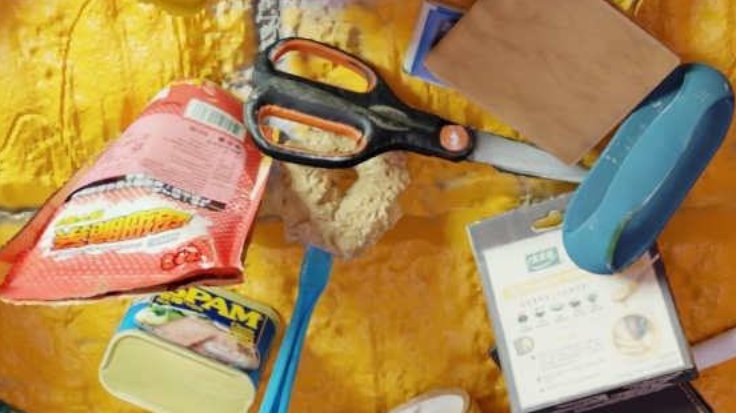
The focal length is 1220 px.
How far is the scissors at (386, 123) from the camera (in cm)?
74.8
